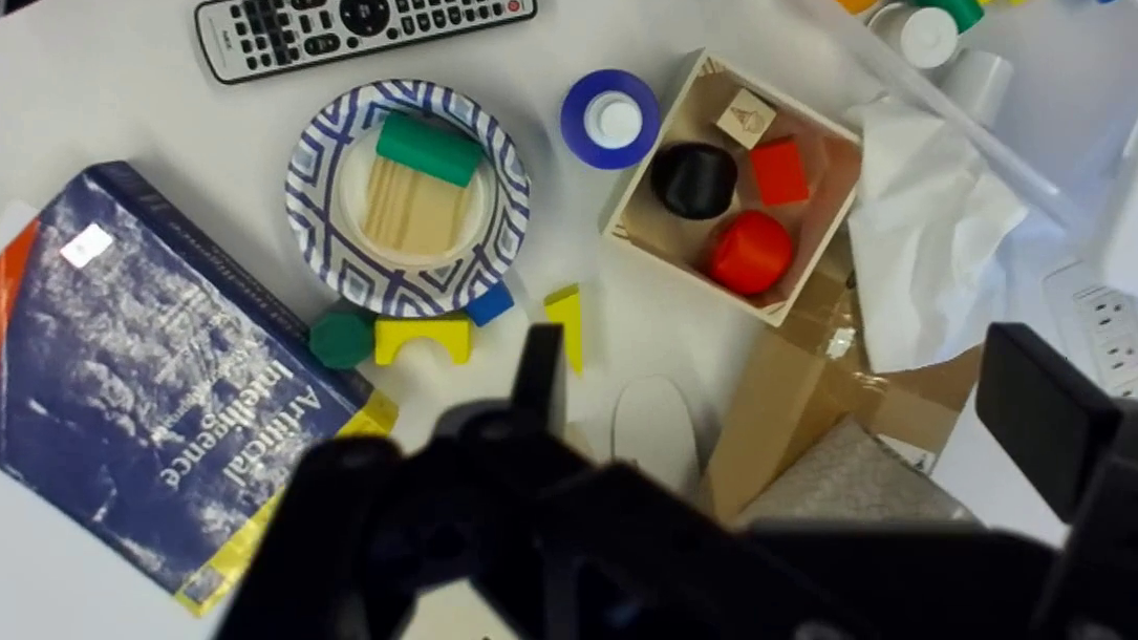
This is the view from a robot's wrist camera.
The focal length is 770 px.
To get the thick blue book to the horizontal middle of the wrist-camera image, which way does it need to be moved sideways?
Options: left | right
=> right
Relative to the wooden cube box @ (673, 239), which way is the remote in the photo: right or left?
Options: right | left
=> left
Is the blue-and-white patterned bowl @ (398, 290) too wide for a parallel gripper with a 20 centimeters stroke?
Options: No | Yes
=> No
